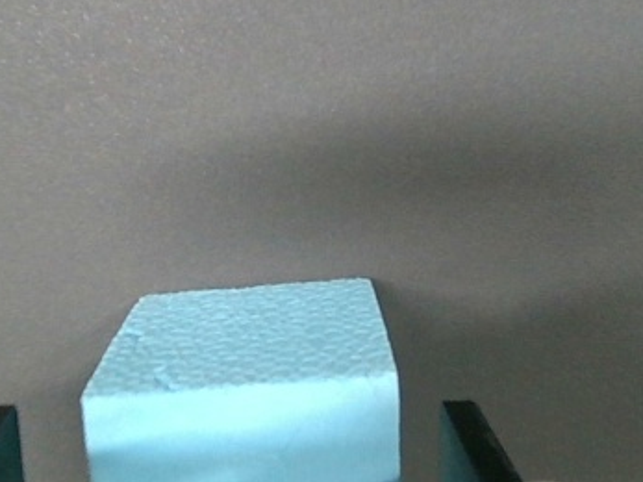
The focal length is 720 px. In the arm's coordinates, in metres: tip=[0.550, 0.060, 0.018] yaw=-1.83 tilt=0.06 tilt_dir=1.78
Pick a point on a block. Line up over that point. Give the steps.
Block: at (241, 410)
Going straight down, the gripper lands at: (233, 450)
Error right in the picture ≈ 0.006 m
Error up in the picture ≈ 0.027 m
Picture right, in the arm's axes = (cos(yaw), sin(yaw)) = (cos(-1.83), sin(-1.83)) = (-0.256, -0.967)
Picture up, in the arm's axes = (-sin(yaw), cos(yaw)) = (0.967, -0.256)
Move = error right × picture right + error up × picture up = 0.006 × (-0.256, -0.967) + 0.027 × (0.967, -0.256) = (0.025, -0.013) m
Goal = tip + move = (0.550, 0.060) + (0.025, -0.013) = (0.575, 0.047) m
Distance to move = √(0.025² + (-0.013)²) = 0.028 m
Already lined up (within 0.02 m)? 0.028 ≥ 0.02, so no
